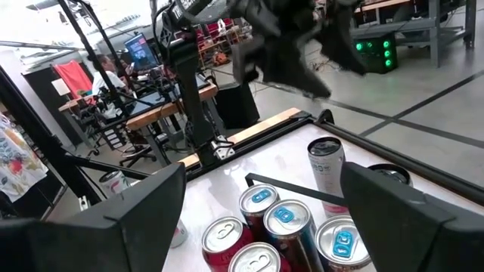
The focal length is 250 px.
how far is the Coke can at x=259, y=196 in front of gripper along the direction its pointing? 16.8 cm
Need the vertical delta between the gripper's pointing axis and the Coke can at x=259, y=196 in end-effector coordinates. 12.6 cm down
